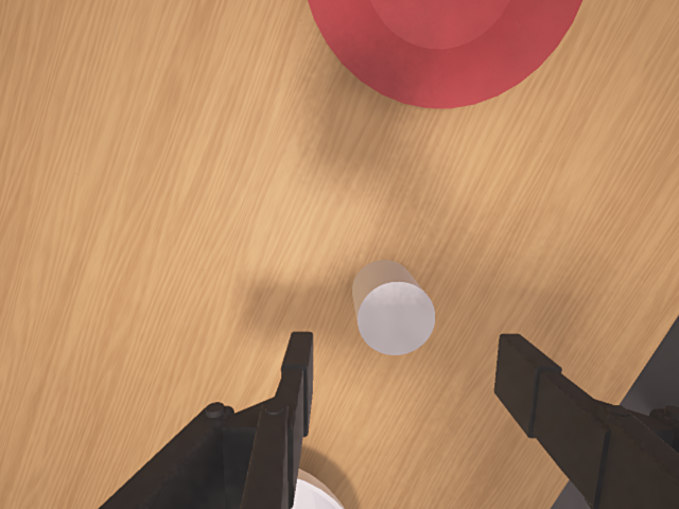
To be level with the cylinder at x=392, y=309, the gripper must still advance 3.5 cm.
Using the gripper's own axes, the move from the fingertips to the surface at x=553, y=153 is 9.9 cm right, 9.0 cm up and 8.2 cm forward.
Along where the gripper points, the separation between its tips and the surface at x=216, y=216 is 8.1 cm.
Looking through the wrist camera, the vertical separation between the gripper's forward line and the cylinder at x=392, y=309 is 1.1 cm up.
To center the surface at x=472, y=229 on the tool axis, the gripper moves 5.5 cm right and 4.5 cm up.
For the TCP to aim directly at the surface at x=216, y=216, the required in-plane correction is 9.8 cm left and 5.3 cm up.
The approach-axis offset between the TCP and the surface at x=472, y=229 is 8.3 cm.
